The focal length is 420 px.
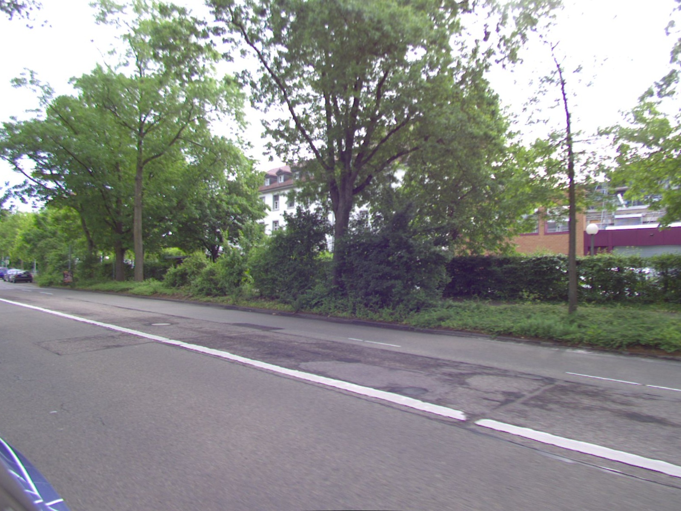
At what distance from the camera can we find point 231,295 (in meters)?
19.1

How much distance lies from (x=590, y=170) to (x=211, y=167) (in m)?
24.3

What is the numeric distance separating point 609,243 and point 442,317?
23684 millimetres

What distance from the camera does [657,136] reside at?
29.0ft

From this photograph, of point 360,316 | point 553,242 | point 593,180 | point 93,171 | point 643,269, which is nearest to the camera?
point 593,180

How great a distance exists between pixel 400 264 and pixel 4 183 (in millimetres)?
29975

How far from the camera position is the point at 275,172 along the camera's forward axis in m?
64.4

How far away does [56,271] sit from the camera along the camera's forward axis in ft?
124

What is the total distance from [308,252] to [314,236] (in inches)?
35.2

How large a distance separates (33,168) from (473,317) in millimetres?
35562

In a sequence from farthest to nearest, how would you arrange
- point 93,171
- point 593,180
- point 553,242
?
point 553,242
point 93,171
point 593,180

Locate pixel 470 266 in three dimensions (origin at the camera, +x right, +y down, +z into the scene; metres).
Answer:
(6.27, 0.54, 20.29)

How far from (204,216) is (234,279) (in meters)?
19.7

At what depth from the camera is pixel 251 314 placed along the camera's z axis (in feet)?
46.7

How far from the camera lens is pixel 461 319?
444 inches

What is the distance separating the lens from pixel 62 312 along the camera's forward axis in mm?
13195

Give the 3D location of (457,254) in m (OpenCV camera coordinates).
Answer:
(3.71, -0.02, 13.32)

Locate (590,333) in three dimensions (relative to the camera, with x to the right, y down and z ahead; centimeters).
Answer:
(525, 160, 872)

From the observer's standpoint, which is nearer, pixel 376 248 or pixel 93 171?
pixel 376 248

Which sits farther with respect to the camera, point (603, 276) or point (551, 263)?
point (551, 263)

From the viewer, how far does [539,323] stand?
940 centimetres

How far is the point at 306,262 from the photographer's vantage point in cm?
1638

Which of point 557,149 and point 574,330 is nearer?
point 574,330
